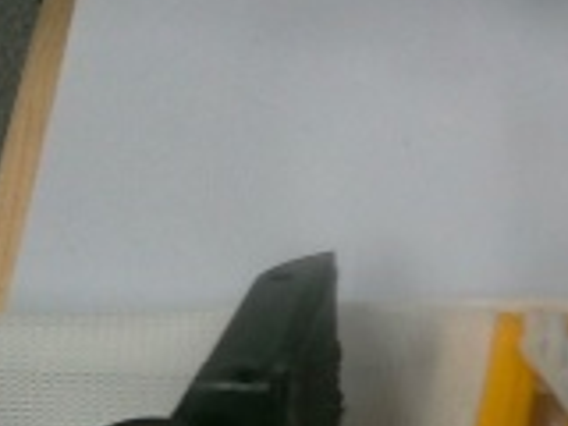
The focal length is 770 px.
1. Range to pixel (314, 392)?
The distance between the lens and pixel (314, 392) is 8.4 cm.
2. Which is closer to where the photo was taken from, pixel (218, 420) or pixel (118, 232)?
For pixel (218, 420) versus pixel (118, 232), closer to the camera is pixel (218, 420).
3. what is distance between pixel (314, 392) and pixel (90, 147)
The vector from pixel (314, 392) to pixel (90, 147) has a length of 8.1 cm.
4. how far is it pixel (491, 12) to pixel (218, 420)
Going straight from pixel (491, 12) to pixel (218, 420) covers 10.5 cm.
5. Can you tell how far pixel (491, 12) is from the camera?
Along the camera's viewing axis, pixel (491, 12) is 14.7 cm out.
